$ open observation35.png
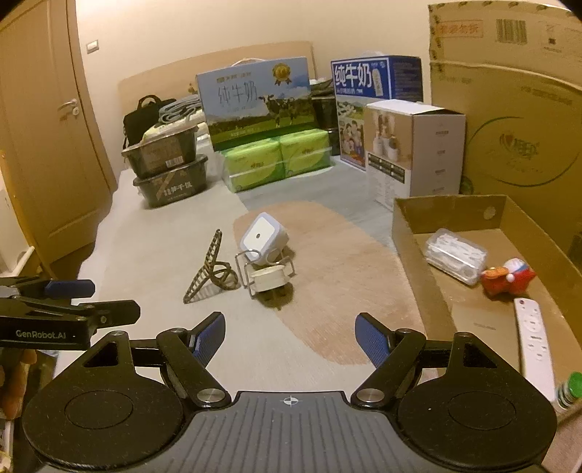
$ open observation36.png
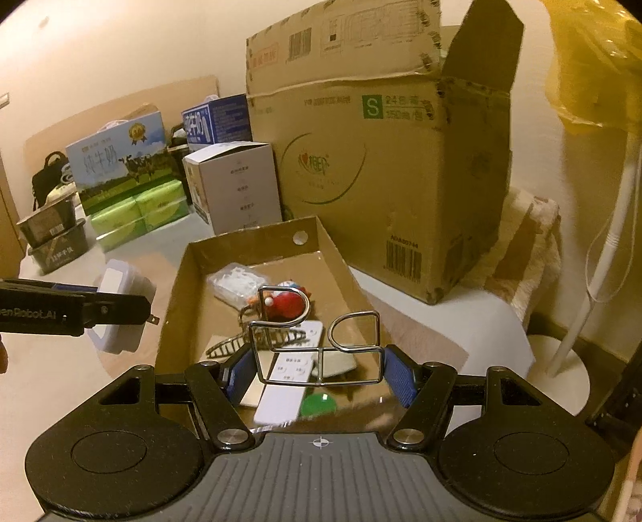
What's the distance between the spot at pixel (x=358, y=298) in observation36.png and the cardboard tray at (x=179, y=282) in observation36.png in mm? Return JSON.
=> {"result_mm": 226}
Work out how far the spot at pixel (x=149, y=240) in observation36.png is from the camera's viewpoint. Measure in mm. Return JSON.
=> {"result_mm": 630}
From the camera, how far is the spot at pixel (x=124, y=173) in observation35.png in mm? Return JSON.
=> {"result_mm": 1055}
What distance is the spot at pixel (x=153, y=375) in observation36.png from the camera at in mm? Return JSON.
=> {"result_mm": 78}
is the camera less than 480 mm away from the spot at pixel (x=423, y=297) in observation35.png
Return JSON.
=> {"result": true}
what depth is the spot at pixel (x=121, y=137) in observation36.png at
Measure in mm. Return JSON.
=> {"result_mm": 571}
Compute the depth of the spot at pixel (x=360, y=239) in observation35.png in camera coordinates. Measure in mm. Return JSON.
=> {"result_mm": 401}
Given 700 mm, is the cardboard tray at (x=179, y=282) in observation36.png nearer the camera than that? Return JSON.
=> {"result": true}
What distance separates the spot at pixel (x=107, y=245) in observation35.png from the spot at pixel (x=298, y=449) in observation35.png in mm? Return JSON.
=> {"result_mm": 628}
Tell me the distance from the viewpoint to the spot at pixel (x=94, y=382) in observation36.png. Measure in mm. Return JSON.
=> {"result_mm": 293}
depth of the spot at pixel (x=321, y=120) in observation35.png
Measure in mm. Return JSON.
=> {"result_mm": 682}
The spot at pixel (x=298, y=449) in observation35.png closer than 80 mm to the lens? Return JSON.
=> {"result": true}
